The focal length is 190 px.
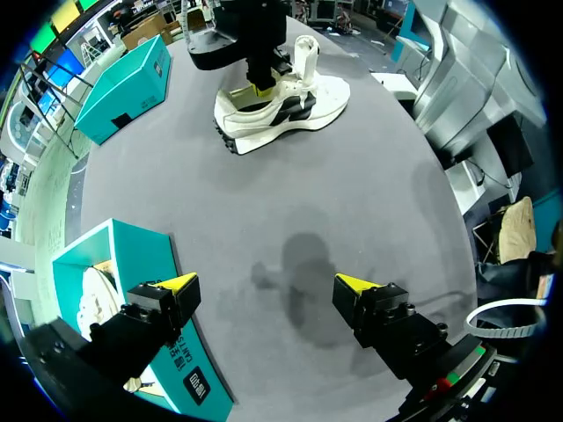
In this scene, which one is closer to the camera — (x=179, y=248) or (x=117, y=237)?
(x=117, y=237)

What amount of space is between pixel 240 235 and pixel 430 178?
1.367 ft

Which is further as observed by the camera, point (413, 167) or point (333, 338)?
point (413, 167)

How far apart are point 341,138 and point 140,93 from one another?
532 millimetres

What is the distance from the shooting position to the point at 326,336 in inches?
9.67

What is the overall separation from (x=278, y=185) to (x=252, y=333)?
0.835 feet

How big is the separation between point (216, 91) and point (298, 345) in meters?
0.578

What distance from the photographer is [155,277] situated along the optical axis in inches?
8.56

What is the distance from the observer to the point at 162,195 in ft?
1.059

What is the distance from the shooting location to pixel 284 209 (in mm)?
304

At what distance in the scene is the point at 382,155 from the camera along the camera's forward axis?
0.322 metres

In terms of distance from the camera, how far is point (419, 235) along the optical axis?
0.907 feet

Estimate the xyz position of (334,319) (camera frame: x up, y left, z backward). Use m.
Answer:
(-0.176, -0.096, -0.253)

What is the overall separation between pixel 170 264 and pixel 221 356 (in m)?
0.187

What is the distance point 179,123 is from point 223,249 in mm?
319

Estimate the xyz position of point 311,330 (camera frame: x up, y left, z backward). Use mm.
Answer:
(-192, -58, -250)

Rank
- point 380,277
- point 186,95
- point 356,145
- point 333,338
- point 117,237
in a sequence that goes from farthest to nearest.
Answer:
point 186,95, point 356,145, point 380,277, point 333,338, point 117,237

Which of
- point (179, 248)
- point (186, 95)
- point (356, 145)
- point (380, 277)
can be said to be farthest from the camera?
point (186, 95)

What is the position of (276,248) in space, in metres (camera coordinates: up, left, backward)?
(-0.059, -0.002, -0.288)

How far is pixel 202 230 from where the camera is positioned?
30.1cm

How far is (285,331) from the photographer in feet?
0.827

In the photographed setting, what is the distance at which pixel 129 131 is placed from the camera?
0.384 metres

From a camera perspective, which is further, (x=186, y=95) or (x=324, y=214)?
(x=186, y=95)
